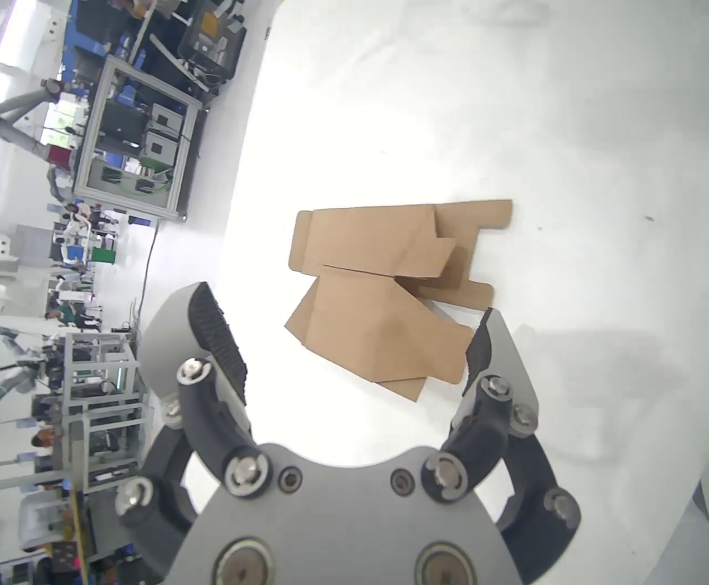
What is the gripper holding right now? Nothing, it looks empty
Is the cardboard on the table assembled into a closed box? No, it's partly unfolded
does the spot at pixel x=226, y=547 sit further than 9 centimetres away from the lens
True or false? false
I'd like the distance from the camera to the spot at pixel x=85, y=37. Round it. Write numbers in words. two hundred thirteen centimetres
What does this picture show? A two-fingered gripper is open above a white table with a piece of folded brown cardboard on it, and a busy lab or workshop is visible to the left.
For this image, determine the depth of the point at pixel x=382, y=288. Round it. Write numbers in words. twenty centimetres
